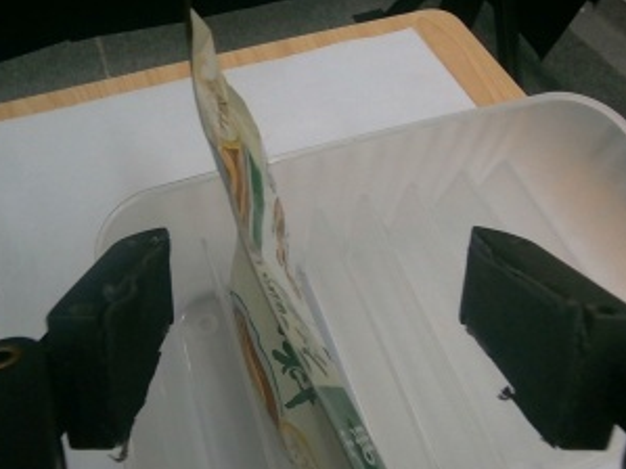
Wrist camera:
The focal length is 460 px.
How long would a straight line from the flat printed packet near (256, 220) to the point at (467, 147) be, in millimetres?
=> Approximately 143 millimetres.
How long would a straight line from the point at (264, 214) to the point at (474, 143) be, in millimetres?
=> Approximately 140 millimetres.
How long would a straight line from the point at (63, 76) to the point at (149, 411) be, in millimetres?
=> Approximately 1077 millimetres.
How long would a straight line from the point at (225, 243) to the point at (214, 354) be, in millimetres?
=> Approximately 62 millimetres.
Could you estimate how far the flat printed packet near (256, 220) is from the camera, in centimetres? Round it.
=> Approximately 13 centimetres.
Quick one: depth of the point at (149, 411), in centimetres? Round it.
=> Approximately 22 centimetres.
